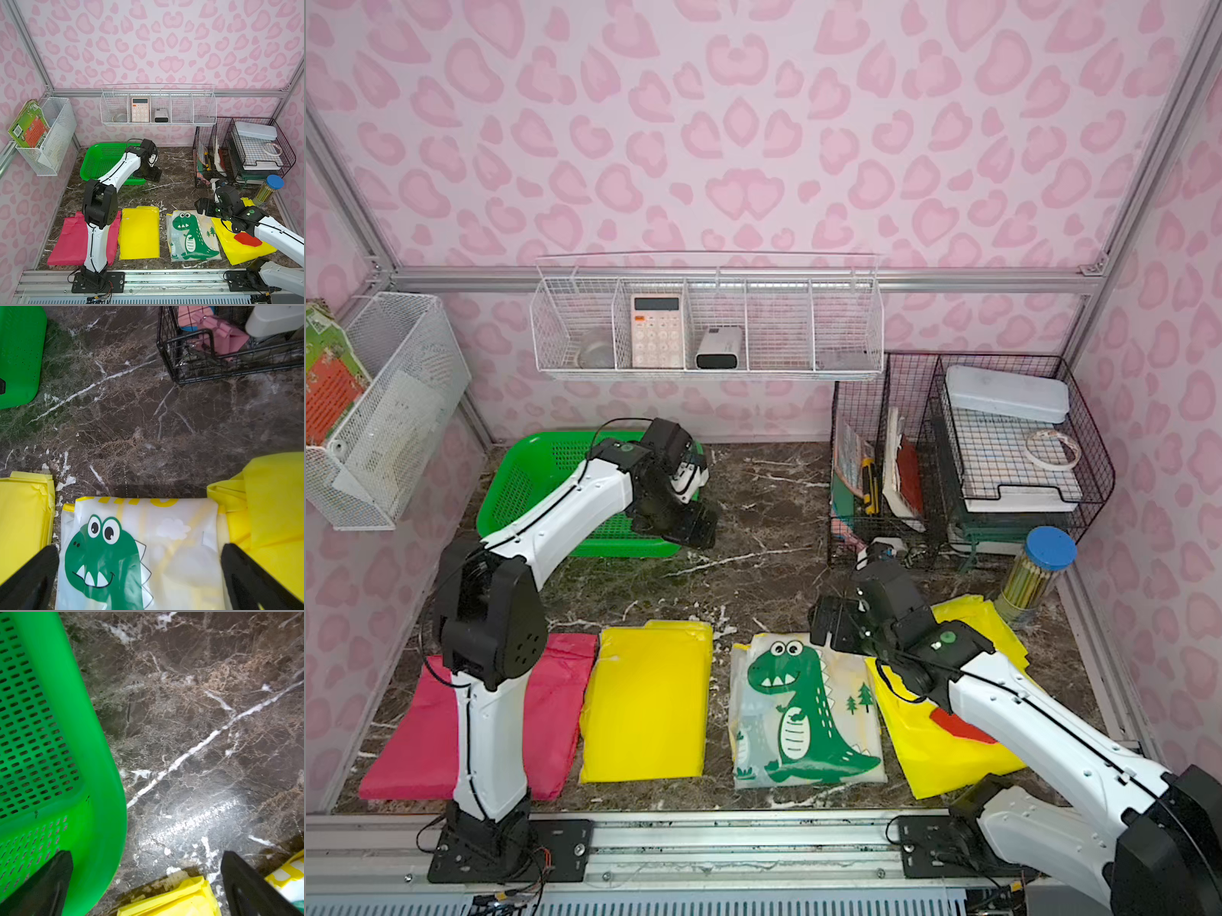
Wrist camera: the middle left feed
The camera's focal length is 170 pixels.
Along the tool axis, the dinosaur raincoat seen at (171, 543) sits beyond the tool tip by 0.051m.
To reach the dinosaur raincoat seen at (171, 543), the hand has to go right.
